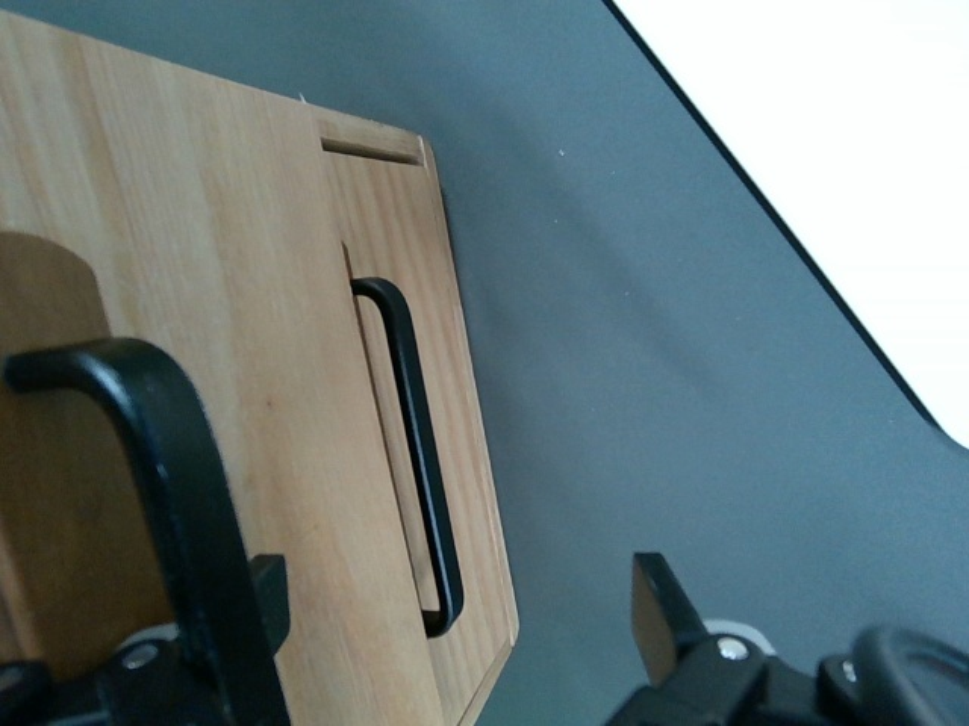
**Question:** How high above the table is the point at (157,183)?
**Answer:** Its height is 22.3 cm.

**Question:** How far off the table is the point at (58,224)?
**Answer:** Its height is 25.3 cm.

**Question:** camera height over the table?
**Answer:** It's 34.0 cm up.

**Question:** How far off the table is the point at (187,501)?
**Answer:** It's 28.0 cm up.

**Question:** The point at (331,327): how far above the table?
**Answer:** Its height is 16.2 cm.

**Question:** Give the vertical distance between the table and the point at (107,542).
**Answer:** Its height is 27.1 cm.

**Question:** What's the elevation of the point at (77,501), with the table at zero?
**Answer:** It's 27.4 cm up.

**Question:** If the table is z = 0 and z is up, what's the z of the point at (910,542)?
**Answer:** It's 0.0 cm up.

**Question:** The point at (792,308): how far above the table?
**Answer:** Its height is 0.0 cm.

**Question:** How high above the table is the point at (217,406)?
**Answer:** Its height is 22.4 cm.

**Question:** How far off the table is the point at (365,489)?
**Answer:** It's 16.6 cm up.

